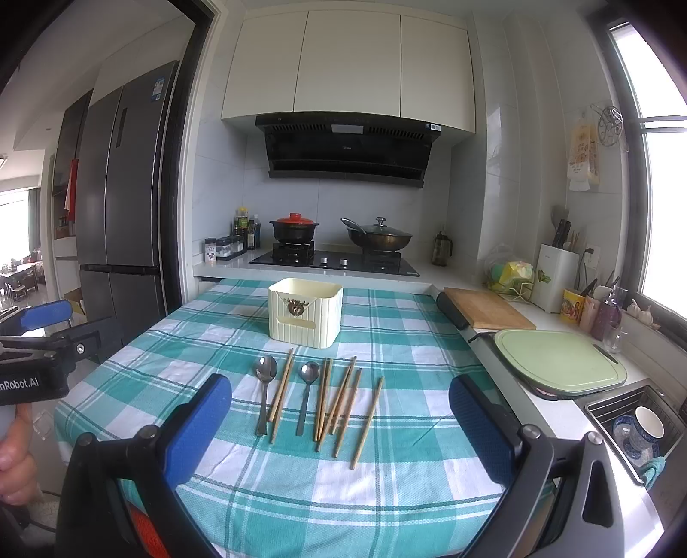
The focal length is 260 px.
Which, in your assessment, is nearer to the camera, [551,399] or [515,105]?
[551,399]

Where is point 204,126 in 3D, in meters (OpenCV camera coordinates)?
(-0.607, -0.768, 0.889)

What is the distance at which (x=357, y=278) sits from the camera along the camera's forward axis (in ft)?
3.377

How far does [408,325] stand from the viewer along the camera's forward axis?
2.500ft

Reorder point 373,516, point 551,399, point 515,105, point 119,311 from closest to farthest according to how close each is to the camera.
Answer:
point 373,516, point 551,399, point 515,105, point 119,311

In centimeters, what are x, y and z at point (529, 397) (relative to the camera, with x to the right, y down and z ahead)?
(32.3, 17.1, 33.9)

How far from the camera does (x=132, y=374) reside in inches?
15.95

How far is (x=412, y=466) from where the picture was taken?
0.987 feet

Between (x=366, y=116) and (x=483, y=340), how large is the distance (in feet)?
3.462

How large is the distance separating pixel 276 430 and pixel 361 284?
74.8 centimetres

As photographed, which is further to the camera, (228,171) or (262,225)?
(262,225)

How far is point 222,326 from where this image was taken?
669 millimetres

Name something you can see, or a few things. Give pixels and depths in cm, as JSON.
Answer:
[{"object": "checked cloth", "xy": [408, 485], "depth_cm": 27.0}, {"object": "cream holder", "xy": [305, 313], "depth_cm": 58.7}]

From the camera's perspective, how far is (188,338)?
23.02 inches

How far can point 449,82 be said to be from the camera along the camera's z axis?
2.915 feet

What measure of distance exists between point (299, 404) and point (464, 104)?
4.600 feet

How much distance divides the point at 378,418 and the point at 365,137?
1290 millimetres

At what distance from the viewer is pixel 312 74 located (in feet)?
3.039
